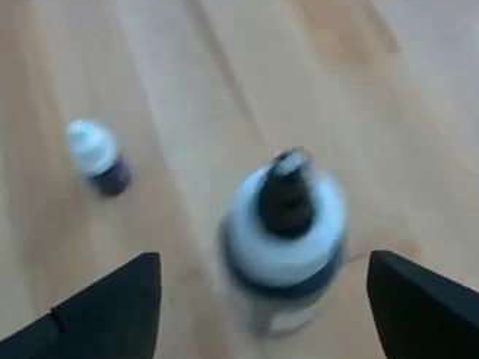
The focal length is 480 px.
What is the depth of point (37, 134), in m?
0.24
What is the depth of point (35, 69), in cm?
25.4
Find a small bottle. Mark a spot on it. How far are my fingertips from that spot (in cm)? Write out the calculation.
Where the fingertips would meet: pixel (278, 278), depth ≈ 10.9 cm
Small bottle: pixel (92, 146), depth ≈ 18.8 cm
Forward = object depth - fingertip depth = 18.8 - 10.9 = 7.9 cm
Right of the fingertips ≈ -6.6 cm
Down from the fingertips ≈ -3.8 cm
Total distance = sqrt(forward^2 + right^2 + down^2) = sqrt(7.9^2 + (-6.6)^2 + (-3.8)^2) = 11.0 cm
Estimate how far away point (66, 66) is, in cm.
25.3
